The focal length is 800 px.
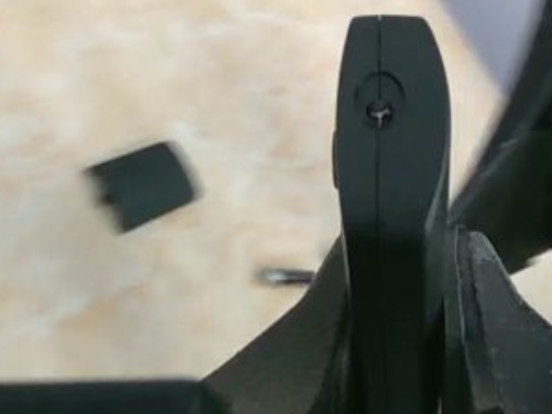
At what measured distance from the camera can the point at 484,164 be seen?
23.3cm

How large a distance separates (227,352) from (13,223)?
0.417 feet

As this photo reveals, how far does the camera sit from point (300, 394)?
0.08m

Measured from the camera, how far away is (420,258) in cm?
9.4

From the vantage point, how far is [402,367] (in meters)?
0.10

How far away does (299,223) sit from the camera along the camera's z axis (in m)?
0.51

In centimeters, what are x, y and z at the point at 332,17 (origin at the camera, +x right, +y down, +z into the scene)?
(4.6, -15.0, 62.4)

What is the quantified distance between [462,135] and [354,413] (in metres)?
0.61

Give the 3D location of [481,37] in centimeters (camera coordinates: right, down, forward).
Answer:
(20.9, -17.2, 78.0)

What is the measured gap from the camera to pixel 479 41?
30.88 inches

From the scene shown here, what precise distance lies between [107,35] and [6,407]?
1.488ft

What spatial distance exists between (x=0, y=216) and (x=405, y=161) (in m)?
0.33

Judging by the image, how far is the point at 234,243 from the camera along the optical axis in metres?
0.47

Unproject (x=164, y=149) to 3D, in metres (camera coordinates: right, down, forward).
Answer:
(-0.059, -0.033, 0.460)

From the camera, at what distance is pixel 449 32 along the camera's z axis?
0.74 metres

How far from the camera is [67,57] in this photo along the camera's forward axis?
0.45 m

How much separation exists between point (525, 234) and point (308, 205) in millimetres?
281
